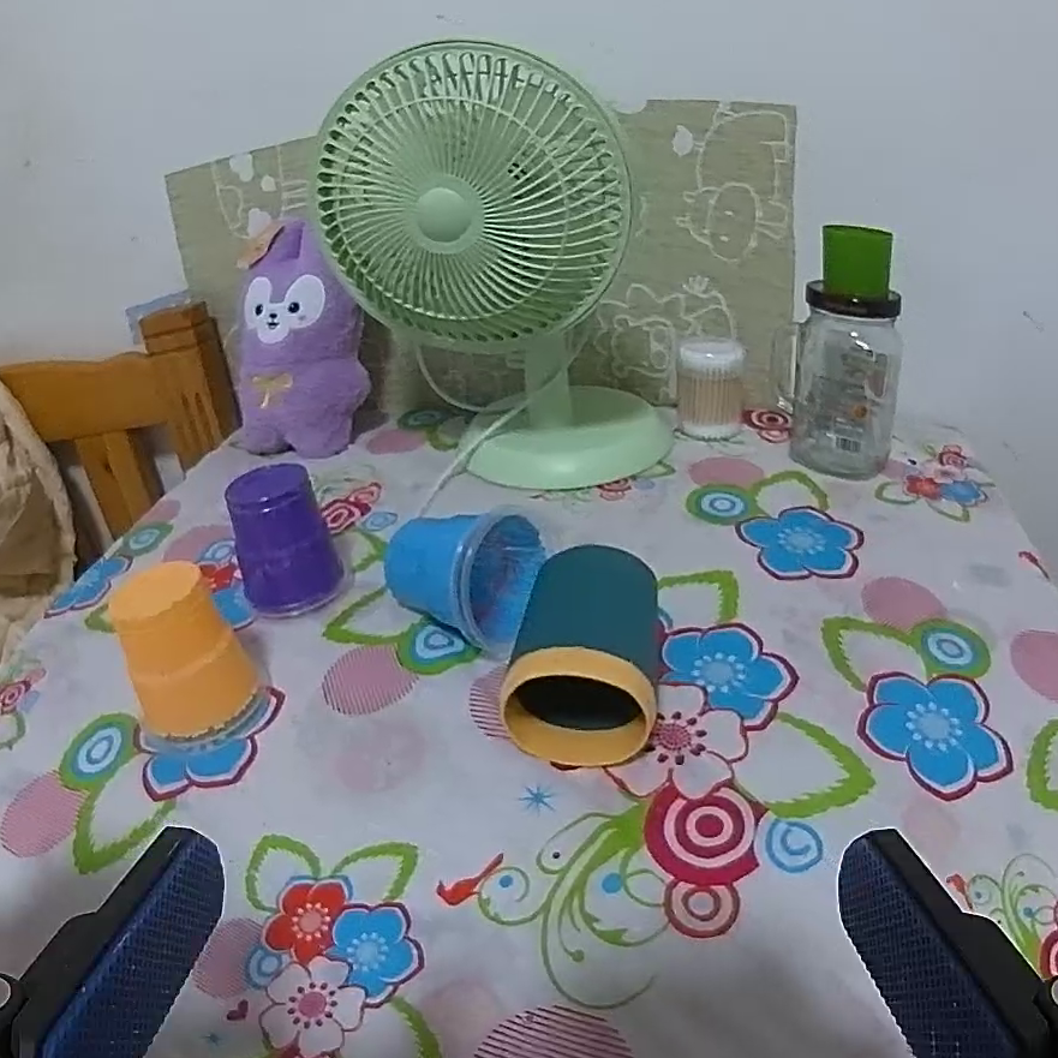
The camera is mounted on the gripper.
- Would cropping away the right half of the photo leave the orange cup seen at (192, 676) in it?
= yes
- For someone looking through this camera's viewfinder, is the orange cup seen at (192, 676) on their left or right?
= left
- To spot the purple cup seen at (286, 553) near the beginning of an edge-to-edge sweep of the photo, should the sweep begin at the right or left edge?
= left
- Suppose a person claims the orange cup seen at (192, 676) is farther from the lens than the purple plush toy. Is that person right or wrong?
= wrong
